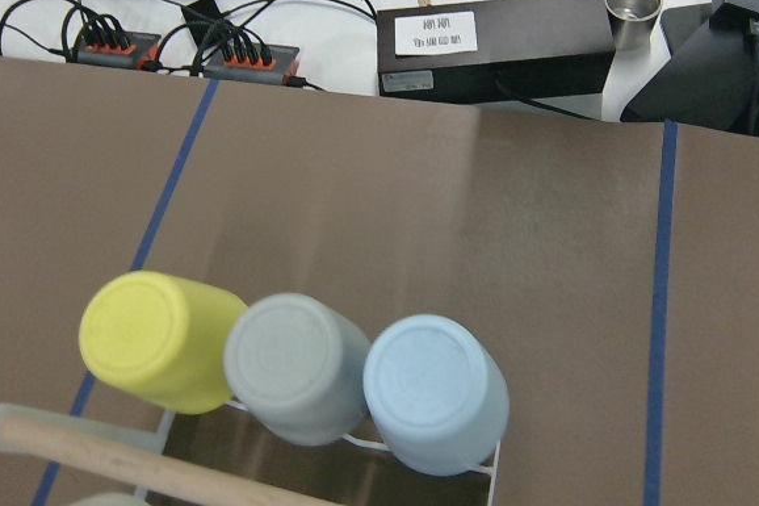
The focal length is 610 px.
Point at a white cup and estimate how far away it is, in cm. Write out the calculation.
Position in the image: (294, 355)
Edge pixels: (256, 417), (346, 320)
Apparent size = sqrt((346 - 256)**2 + (417 - 320)**2) = 132 px
Actual size ~ 6.1 cm
Depth = focal length * actual size / apparent size = 610 * 6.1 / 132 = 28.2 cm
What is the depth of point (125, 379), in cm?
29.1
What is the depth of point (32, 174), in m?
0.540
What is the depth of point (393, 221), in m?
0.480
